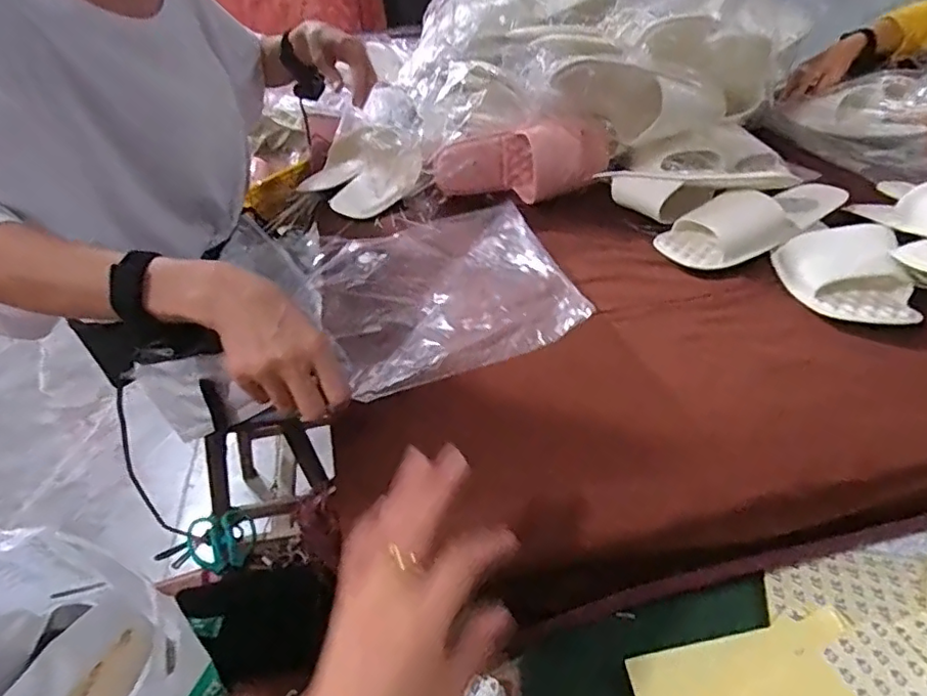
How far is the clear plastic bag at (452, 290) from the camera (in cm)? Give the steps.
Edge pixels: (324, 327), (553, 259)
Actual size across the line of sight ≈ 22.9 cm
Size in the image = √((553 - 324)² + (327 - 259)²) = 239 px
Focal length ≈ 590 px
Distance = focal length × actual size / size in the image = 590 × 22.9 / 239 = 56.5 cm
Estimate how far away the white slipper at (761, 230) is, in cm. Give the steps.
Edge pixels: (673, 262), (829, 185)
Actual size across the line of sight ≈ 19.0 cm
Size in the image = √((829 - 673)² + (262 - 185)²) = 174 px
Distance = focal length × actual size / size in the image = 590 × 19.0 / 174 = 64.4 cm
